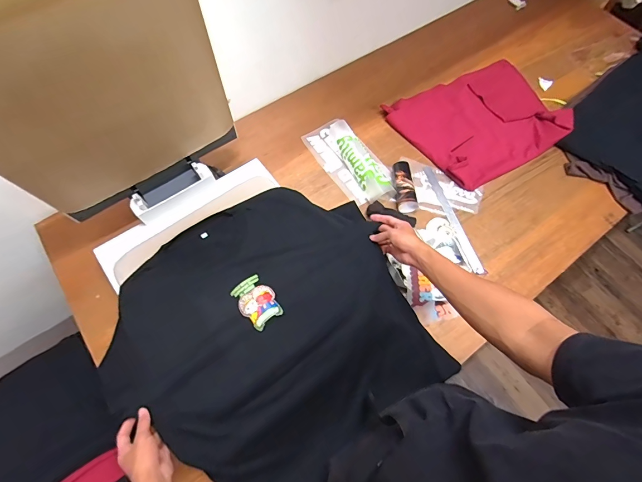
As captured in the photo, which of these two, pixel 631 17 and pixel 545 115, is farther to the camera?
pixel 631 17

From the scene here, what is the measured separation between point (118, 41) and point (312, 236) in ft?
1.540

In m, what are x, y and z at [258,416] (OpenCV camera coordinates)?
(-0.123, 0.354, 0.675)

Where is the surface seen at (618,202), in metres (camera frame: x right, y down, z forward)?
(0.845, -0.108, 0.900)

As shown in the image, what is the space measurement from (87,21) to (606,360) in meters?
0.737

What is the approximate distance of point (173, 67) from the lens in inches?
23.89

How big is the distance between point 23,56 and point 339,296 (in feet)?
2.073

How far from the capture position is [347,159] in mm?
929

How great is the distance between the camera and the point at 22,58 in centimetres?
47.6

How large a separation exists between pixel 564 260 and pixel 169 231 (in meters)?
0.957

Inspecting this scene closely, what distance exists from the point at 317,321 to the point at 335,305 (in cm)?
5.3

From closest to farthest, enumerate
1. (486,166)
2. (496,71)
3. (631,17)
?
(486,166) < (496,71) < (631,17)

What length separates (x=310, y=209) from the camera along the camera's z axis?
782 mm

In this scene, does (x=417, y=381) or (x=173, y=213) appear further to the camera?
(x=173, y=213)

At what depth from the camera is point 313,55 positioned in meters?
1.020

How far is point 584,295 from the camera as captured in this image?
5.243ft

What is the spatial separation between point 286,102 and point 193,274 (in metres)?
0.624

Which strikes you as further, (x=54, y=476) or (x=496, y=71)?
(x=496, y=71)

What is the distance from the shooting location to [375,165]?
0.882 meters

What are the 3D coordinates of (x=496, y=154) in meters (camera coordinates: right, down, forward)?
(0.512, -0.251, 0.949)

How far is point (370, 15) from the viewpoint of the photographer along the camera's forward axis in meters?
0.970

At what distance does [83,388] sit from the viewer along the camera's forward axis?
106.3cm

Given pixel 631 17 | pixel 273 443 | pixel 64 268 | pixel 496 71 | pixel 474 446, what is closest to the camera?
pixel 474 446
